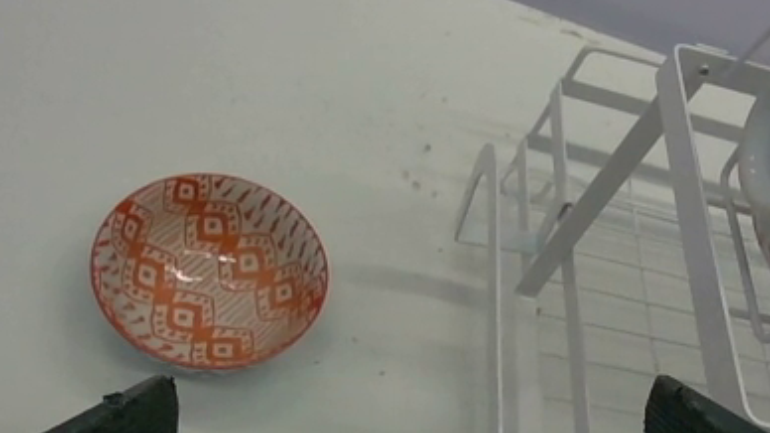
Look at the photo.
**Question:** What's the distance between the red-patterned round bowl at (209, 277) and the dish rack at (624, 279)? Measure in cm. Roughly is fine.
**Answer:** approximately 28cm

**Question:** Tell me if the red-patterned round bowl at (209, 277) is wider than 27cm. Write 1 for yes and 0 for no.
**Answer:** 0

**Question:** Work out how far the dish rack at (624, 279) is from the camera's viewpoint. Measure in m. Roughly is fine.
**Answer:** approximately 0.55m

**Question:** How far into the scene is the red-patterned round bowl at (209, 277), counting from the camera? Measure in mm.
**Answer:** approximately 440mm

